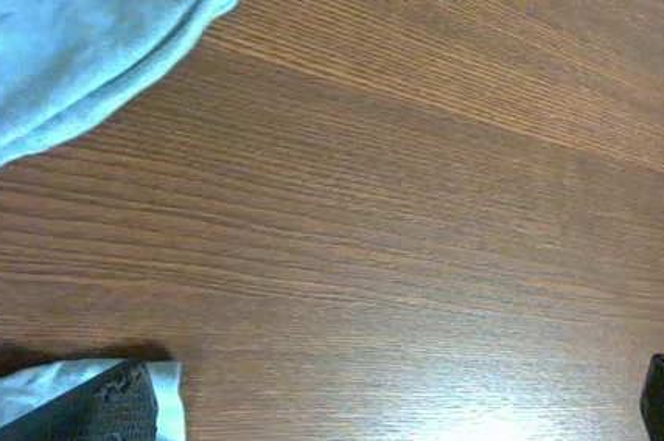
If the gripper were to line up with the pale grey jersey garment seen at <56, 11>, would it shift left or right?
Left.
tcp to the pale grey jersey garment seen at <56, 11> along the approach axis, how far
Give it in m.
Roughly 0.114 m.
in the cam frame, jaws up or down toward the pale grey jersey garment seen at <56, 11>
Up.
